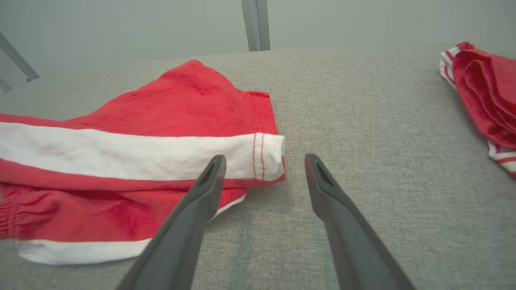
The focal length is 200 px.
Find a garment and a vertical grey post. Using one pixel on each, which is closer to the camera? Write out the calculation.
Garment: pixel (101, 169), depth ~ 13.9 cm
Vertical grey post: pixel (251, 19), depth ~ 58.7 cm
Depths: 13.9 < 58.7
Closer: garment
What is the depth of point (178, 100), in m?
0.190
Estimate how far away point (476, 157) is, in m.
0.148
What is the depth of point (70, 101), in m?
0.297
